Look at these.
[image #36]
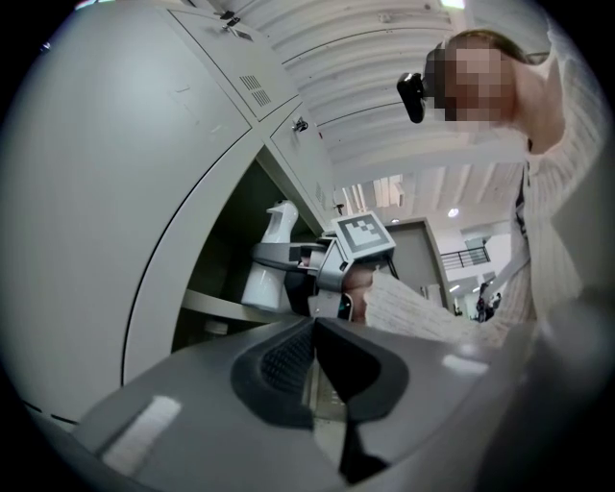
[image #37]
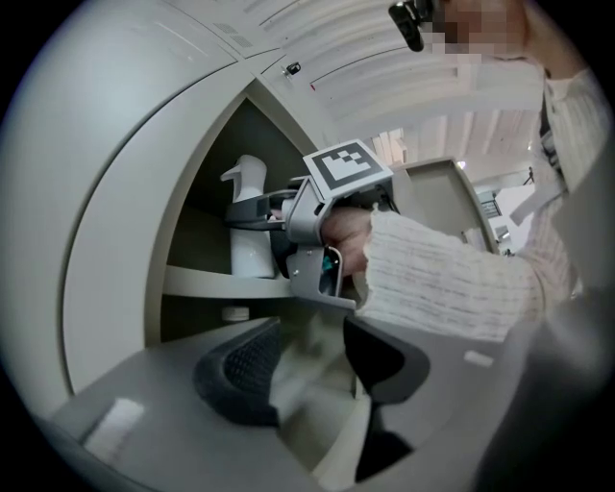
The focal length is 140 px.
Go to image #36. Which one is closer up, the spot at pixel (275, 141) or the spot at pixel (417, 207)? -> The spot at pixel (275, 141)
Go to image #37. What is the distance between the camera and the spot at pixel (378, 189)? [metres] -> 0.124 m
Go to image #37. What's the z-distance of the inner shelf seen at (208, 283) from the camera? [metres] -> 0.097 m
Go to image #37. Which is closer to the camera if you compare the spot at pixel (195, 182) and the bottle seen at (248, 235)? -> The bottle seen at (248, 235)
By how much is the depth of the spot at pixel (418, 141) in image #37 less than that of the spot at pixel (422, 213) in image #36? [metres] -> 1.184 m
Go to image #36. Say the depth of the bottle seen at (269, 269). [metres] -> 0.197 m
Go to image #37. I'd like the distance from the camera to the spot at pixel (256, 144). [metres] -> 0.217 m
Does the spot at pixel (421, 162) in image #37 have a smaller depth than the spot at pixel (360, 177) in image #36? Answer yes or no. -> Yes
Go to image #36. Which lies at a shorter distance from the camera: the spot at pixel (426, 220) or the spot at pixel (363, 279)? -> The spot at pixel (363, 279)
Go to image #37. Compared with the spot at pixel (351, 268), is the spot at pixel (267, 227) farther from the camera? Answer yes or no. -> Yes
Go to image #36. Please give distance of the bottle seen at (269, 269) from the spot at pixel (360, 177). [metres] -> 1.708 m
